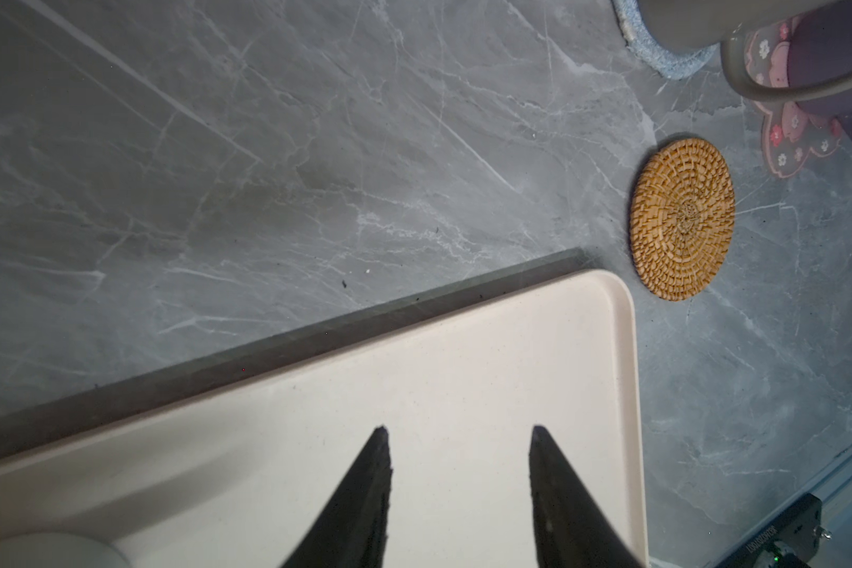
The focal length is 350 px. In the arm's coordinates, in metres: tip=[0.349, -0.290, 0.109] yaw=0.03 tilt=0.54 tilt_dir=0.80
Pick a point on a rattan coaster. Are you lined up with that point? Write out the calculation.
Rattan coaster: pixel (681, 205)
Where the gripper would land: (388, 342)
Error right in the picture ≈ 0.208 m
Error up in the picture ≈ 0.063 m
Picture right, in the arm's axes = (cos(yaw), sin(yaw)) = (cos(0.03), sin(0.03)) = (1.000, 0.030)
Picture up, in the arm's axes = (-sin(yaw), cos(yaw)) = (-0.030, 1.000)
Move = error right × picture right + error up × picture up = 0.208 × (1.000, 0.030) + 0.063 × (-0.030, 1.000) = (0.206, 0.069) m
New position = tip + move = (0.349, -0.290) + (0.206, 0.069) = (0.555, -0.221) m
Distance to move = √(0.206² + 0.069²) = 0.217 m
Lined up (within 0.02 m)? 0.217 ≥ 0.02, so no
